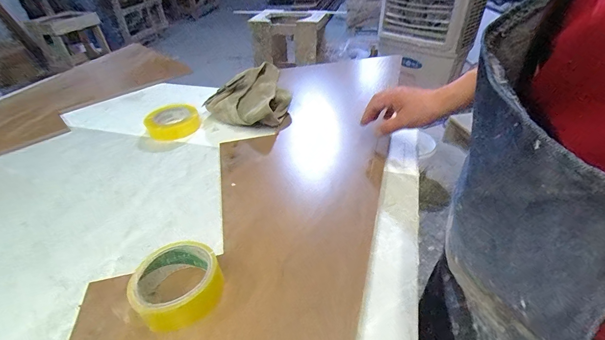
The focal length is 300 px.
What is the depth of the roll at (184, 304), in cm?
36.1
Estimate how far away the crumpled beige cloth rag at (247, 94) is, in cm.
72.1
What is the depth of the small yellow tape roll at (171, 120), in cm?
71.8
